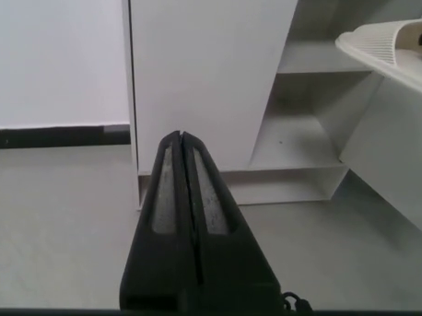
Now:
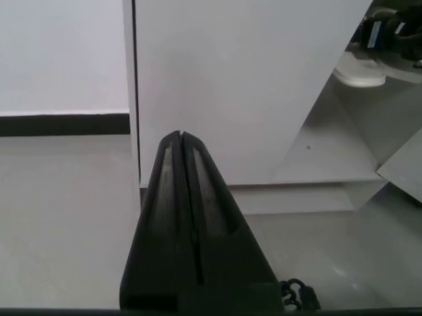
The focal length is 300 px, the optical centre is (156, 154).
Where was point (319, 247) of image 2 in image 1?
[297, 228]
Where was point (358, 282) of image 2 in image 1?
[333, 255]
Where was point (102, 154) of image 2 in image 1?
[105, 159]
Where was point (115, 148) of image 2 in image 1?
[116, 154]
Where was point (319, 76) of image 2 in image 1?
[270, 69]
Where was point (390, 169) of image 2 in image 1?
[348, 156]
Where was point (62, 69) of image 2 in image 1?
[72, 86]
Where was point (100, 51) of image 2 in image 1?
[104, 69]
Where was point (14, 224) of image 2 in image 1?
[28, 216]
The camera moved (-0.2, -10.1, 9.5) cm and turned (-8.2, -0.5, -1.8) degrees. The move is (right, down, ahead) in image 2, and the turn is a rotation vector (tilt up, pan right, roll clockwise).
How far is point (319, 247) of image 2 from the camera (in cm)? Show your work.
Match in image 1: (297, 228)
Lens distortion: small
Without the rotation = (297, 228) rotated by (8.2, 0.5, 1.8) degrees = (295, 188)
Shift in y = 188 - 247 = -59 px
Pixels from centre = 188 - 154 = 34 px
Depth = (focal length * move down - pixels from centre * move ahead) / shift = (300 * (-10.1) - 34 * 9.5) / (-59) = (-3030 - 323) / (-59) = -3353 / (-59) = 56.8 cm
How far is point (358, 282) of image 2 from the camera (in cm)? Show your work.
Match in image 1: (333, 255)
Lens distortion: too large to triangulate
Depth: about 53.2 cm
